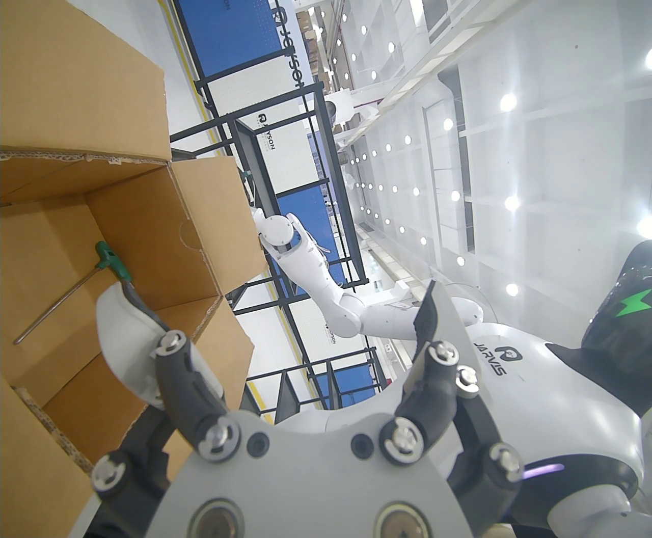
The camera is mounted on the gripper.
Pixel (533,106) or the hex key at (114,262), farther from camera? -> It's pixel (533,106).
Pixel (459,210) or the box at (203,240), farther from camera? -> It's pixel (459,210).
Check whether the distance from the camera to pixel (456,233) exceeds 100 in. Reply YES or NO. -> YES
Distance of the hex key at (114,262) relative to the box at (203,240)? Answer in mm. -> Roughly 142 mm in a straight line.
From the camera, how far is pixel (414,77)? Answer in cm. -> 432.9 cm from the camera.
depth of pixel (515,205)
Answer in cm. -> Looks like 402.4 cm.
